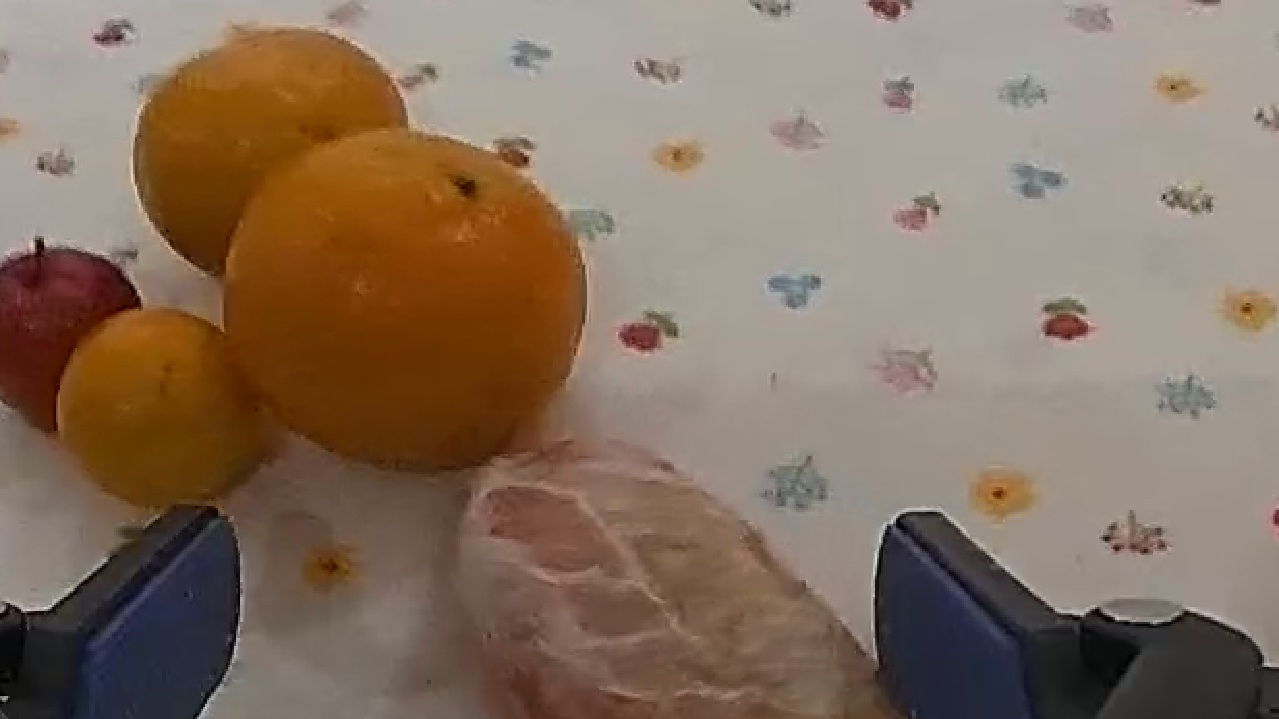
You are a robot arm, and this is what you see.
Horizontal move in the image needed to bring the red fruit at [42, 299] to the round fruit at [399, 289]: right.
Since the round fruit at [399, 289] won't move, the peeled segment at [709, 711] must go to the left in the image to meet it.
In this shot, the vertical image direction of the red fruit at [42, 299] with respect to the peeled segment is up.
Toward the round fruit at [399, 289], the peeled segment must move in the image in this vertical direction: up.
